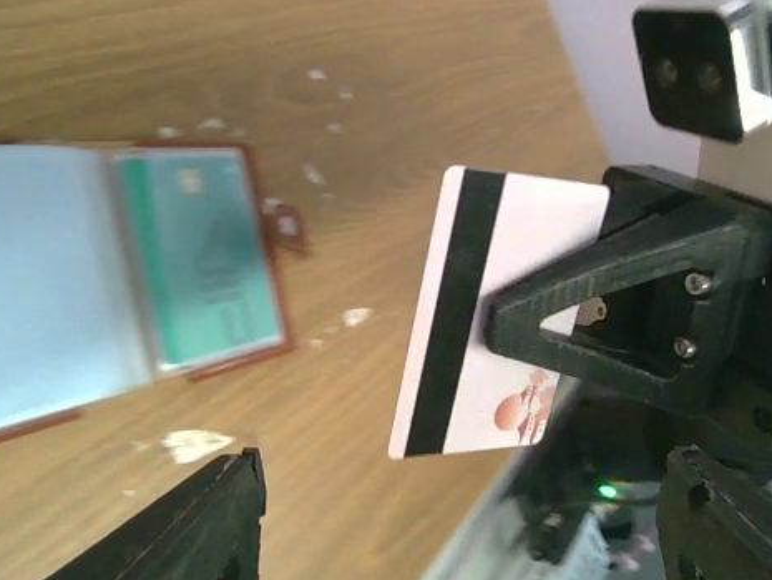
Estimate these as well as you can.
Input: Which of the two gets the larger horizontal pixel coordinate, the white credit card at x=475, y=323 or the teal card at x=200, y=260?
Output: the white credit card
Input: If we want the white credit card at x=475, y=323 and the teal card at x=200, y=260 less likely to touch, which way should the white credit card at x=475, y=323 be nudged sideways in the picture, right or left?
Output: right
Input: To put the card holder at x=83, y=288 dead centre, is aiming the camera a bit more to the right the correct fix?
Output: no
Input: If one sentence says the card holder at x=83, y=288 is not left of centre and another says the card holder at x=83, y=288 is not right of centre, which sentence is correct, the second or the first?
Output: the second
